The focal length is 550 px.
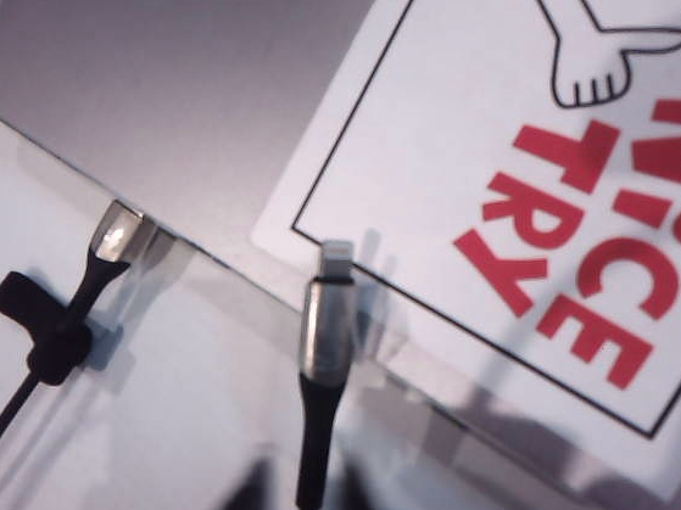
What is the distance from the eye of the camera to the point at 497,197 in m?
0.100

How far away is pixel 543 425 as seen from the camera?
9.0 cm

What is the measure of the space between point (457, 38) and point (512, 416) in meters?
0.073

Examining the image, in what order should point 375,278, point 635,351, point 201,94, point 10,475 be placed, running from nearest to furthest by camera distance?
1. point 635,351
2. point 375,278
3. point 201,94
4. point 10,475

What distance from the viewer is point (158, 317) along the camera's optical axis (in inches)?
6.17

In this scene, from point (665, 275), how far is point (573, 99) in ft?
0.113

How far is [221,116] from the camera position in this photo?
133 mm

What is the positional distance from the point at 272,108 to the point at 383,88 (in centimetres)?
2.7

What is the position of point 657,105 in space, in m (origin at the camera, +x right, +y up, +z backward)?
(0.053, 0.025, -0.092)

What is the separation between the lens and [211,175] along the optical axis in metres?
0.131

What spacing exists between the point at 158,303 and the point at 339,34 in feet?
0.288

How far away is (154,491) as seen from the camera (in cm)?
14.6

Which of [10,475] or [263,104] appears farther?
[10,475]

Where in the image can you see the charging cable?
(312, 449)

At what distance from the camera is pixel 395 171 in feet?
0.362

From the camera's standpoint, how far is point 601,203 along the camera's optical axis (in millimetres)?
93

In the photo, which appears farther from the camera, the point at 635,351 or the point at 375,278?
the point at 375,278

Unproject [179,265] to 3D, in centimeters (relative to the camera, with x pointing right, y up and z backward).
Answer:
(-4.5, -0.3, -15.7)
